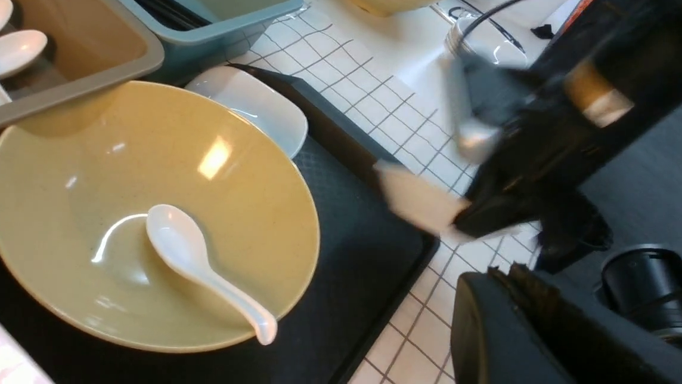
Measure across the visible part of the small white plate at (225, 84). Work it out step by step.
Physical size ≈ 12.5 cm
Edge pixels: (204, 72), (305, 139)
Size in the image = sqrt((305 - 204)^2 + (139 - 72)^2) = 121 px
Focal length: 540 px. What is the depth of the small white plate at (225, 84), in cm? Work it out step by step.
Depth = focal length * physical size / size in the image = 540 * 12.5 / 121 = 55.8 cm
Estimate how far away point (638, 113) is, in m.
0.310
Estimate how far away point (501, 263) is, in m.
0.607
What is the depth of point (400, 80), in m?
0.788
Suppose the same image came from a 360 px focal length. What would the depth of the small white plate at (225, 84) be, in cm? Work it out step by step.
Depth = focal length * physical size / size in the image = 360 * 12.5 / 121 = 37.2 cm
